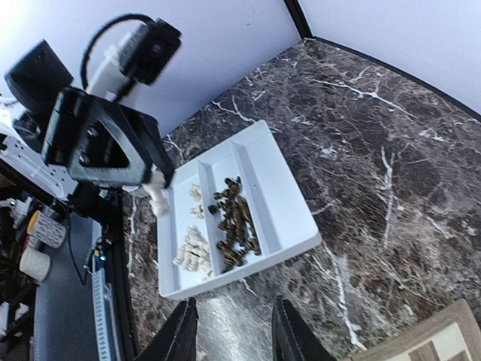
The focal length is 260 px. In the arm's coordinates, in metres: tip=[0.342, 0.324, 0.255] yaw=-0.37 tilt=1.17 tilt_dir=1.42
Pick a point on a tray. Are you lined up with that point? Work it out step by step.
Tray: pixel (251, 156)
Where the gripper would land if lowered straight down: (325, 335)
Offset right in the image: about -0.086 m
Offset up in the image: about 0.332 m
Image right, in the arm's axes = (cos(yaw), sin(yaw)) = (cos(-0.37), sin(-0.37)) = (0.932, -0.362)
Image up, in the arm's axes = (-sin(yaw), cos(yaw)) = (0.362, 0.932)
Move = offset right * image right + offset up * image up = -0.086 * (0.932, -0.362) + 0.332 * (0.362, 0.932) = (0.040, 0.341) m
New position = tip + move = (0.342, 0.324) + (0.040, 0.341) = (0.382, 0.665) m
Distance to move = sqrt(0.040^2 + 0.341^2) = 0.343 m
Lined up (within 0.02 m)? 0.343 >= 0.02, so no
